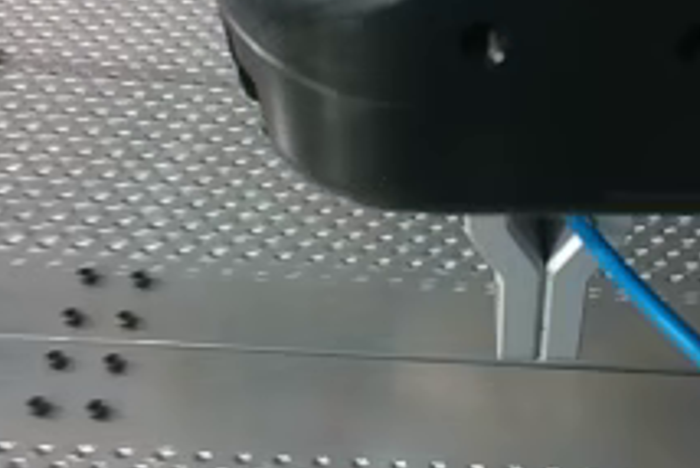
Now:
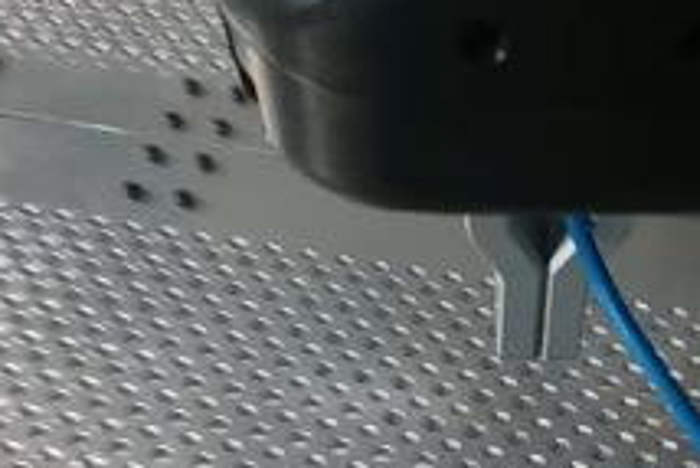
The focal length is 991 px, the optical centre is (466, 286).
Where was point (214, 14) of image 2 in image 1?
[100, 188]
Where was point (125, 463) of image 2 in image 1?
out of view
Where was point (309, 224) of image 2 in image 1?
[237, 422]
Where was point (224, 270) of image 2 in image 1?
out of view
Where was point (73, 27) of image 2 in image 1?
out of view
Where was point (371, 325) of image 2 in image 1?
out of view
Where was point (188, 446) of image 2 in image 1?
out of view
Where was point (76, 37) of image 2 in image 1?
out of view
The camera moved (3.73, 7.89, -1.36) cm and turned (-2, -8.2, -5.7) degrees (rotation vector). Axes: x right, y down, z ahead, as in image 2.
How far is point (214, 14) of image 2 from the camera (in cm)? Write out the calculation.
Match in image 1: (100, 188)
Lens distortion: small
Without the rotation = (100, 188) rotated by (2, 8.2, 5.7) degrees = (265, 130)
Shift in y = 130 - 14 = 116 px
Pixels from centre = 130 - 286 = -156 px
Depth = (focal length · move down - pixels from centre · move ahead) / shift = (991 · 7.89 - (-156) · (-1.36)) / 116 = (7818.99 - 212.16) / 116 = 7606.83 / 116 = 65.6 cm
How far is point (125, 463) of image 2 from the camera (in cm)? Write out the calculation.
Match in image 1: out of view, so can't triangulate
Estimated depth ≈ 45.8 cm
